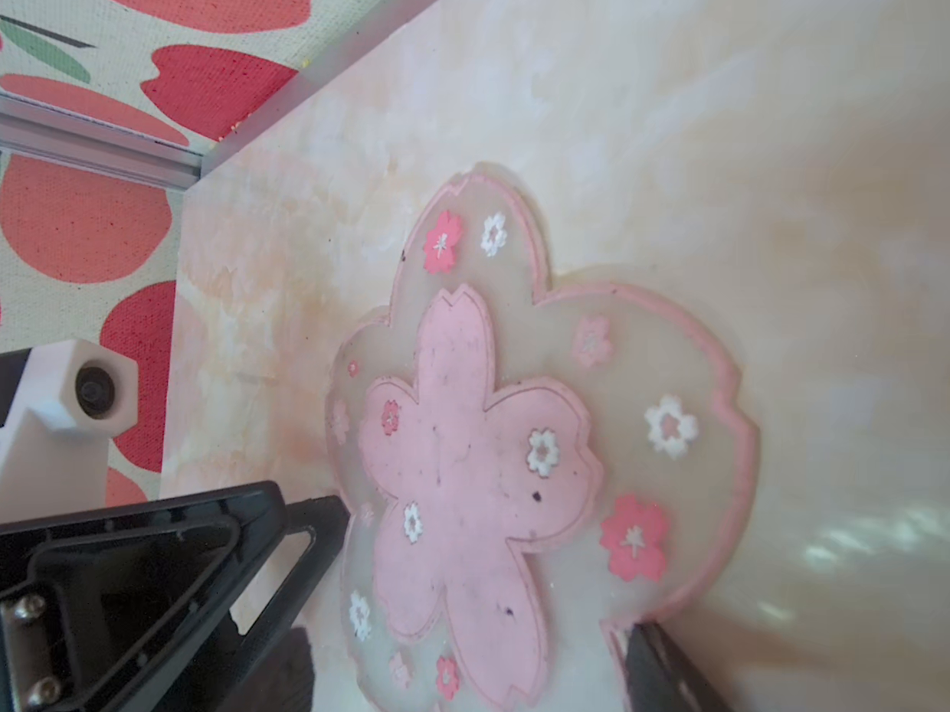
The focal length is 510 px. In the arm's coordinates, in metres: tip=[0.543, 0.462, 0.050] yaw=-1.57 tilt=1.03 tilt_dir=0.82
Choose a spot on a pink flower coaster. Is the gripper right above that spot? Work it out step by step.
Pink flower coaster: at (547, 453)
Where the gripper would land: (561, 622)
Gap right in the picture ~ -0.001 m
Gap up in the picture ~ 0.034 m
Picture right, in the arm's axes = (cos(yaw), sin(yaw)) = (cos(-1.57), sin(-1.57)) = (0.001, -1.000)
Picture up, in the arm's axes = (-sin(yaw), cos(yaw)) = (1.000, 0.001)
Move = gap right * picture right + gap up * picture up = -0.001 * (0.001, -1.000) + 0.034 * (1.000, 0.001) = (0.034, 0.001) m
New position = tip + move = (0.543, 0.462) + (0.034, 0.001) = (0.577, 0.463) m
Distance to move = sqrt(0.034**2 + 0.001**2) = 0.034 m
Lined up (within 0.02 m)? 0.034 >= 0.02, so no
